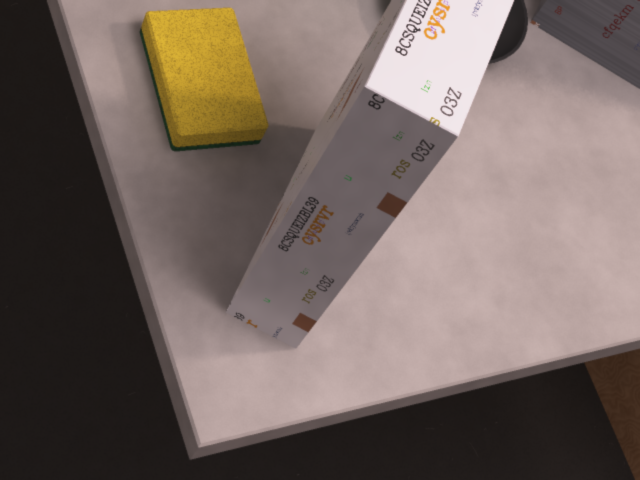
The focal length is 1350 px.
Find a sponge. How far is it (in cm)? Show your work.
Position in the image: (203, 79)
Edge pixels: (185, 9), (222, 146)
Apparent span = √((222 − 185)² + (146 − 9)²) = 142 px
True span ≈ 11.5 cm
Depth = focal length × true span ÷ apparent span = 1350 × 11.5 ÷ 142 = 109.3 cm
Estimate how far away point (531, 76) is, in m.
1.170
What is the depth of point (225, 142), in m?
1.029
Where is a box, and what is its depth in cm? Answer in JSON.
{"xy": [368, 157], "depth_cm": 76.9}
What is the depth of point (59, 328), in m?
1.937
